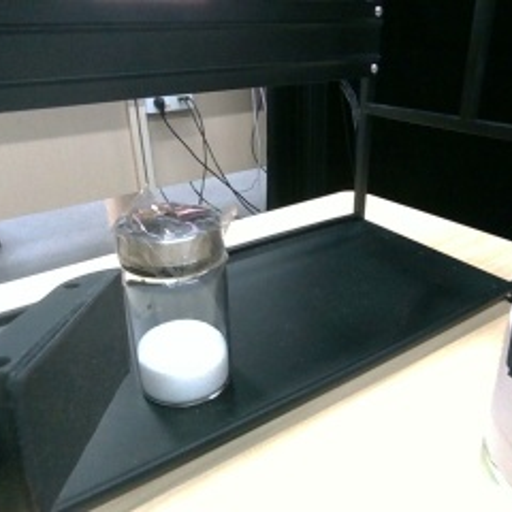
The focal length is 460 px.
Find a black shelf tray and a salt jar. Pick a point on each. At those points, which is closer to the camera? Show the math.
Black shelf tray: pixel (346, 293), depth ≈ 38.3 cm
Salt jar: pixel (173, 257), depth ≈ 22.7 cm
Depths: 22.7 < 38.3
Closer: salt jar
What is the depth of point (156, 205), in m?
0.246
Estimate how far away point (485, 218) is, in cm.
121.3
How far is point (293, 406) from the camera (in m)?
0.279
